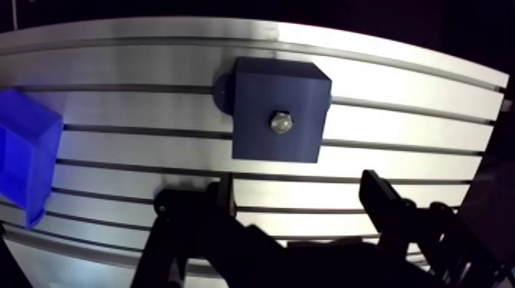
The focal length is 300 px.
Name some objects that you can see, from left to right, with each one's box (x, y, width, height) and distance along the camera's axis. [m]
- blue plastic bin: [0, 90, 63, 139]; 0.246 m
- dark blue block: [232, 57, 99, 105]; 0.219 m
- silver hex bolt: [270, 112, 24, 22]; 0.227 m

